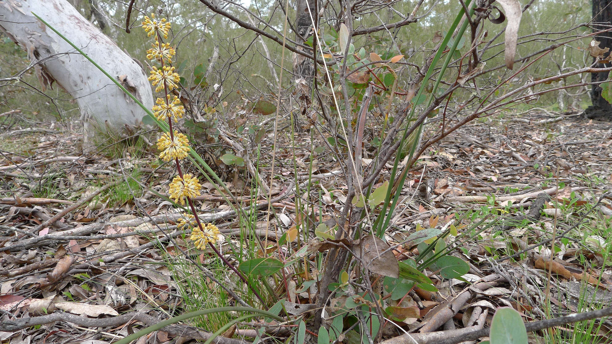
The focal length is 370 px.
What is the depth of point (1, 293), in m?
0.781
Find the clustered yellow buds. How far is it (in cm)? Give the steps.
Pixel: (175, 138)
Opposite edges: (151, 13), (199, 248)
Apparent span = √((199 - 151)² + (248 - 13)²) = 240 px
Physical span ≈ 33.5 cm
Distance from the camera = focal length · physical span / apparent span = 370 · 33.5 / 240 = 51.6 cm
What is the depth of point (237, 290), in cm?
65.1
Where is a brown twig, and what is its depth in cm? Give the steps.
Pixel: (74, 206)
Opposite edges: (33, 231), (120, 180)
Apparent span = √((120 - 33)² + (231 - 180)²) = 101 px
Physical span ≈ 28.5 cm
Distance from the camera = focal length · physical span / apparent span = 370 · 28.5 / 101 = 104.4 cm
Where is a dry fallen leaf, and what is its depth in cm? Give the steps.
Pixel: (86, 309)
Opposite edges: (55, 305), (118, 313)
Apparent span = √((118 - 55)² + (313 - 305)²) = 64 px
Physical span ≈ 12.6 cm
Distance from the camera = focal length · physical span / apparent span = 370 · 12.6 / 64 = 72.8 cm
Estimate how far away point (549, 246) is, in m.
0.817
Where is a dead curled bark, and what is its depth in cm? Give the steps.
Pixel: (455, 304)
Opposite edges: (404, 335), (500, 275)
Apparent span = √((500 - 404)² + (335 - 275)²) = 113 px
Physical span ≈ 19.2 cm
Distance from the camera = focal length · physical span / apparent span = 370 · 19.2 / 113 = 62.9 cm
